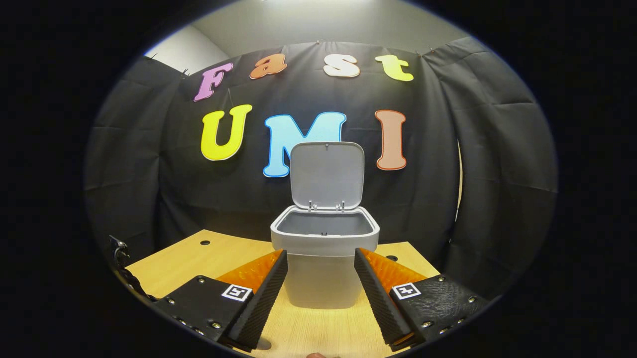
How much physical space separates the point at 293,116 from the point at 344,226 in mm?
505

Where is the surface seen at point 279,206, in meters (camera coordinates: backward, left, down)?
(-0.642, 0.171, 0.107)

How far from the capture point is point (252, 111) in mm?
584

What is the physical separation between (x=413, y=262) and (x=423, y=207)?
0.307 metres

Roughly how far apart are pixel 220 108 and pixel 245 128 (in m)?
0.220

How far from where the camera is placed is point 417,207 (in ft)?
2.116

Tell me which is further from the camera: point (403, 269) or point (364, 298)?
point (364, 298)

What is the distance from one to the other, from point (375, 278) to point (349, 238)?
14.6 cm

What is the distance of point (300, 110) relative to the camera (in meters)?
0.581

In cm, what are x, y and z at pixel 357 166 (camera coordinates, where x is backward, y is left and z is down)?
(-39.2, -9.2, -5.1)

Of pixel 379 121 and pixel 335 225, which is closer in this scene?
pixel 335 225

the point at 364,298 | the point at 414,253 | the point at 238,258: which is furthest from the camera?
the point at 414,253

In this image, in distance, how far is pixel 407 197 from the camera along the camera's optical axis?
2.113 ft

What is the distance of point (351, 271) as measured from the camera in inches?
9.67

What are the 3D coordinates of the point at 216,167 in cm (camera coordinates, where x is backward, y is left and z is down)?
(-62.0, 48.9, -8.6)

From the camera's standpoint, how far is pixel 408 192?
641mm

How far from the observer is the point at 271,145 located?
595 millimetres

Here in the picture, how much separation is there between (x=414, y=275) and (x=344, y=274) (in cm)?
20.6

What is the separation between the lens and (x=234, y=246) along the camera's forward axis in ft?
1.873

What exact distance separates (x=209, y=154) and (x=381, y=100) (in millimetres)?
827

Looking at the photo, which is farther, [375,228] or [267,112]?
[267,112]

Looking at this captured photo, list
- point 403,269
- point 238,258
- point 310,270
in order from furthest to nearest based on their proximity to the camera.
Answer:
point 238,258, point 310,270, point 403,269

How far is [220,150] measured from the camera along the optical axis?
0.593 metres
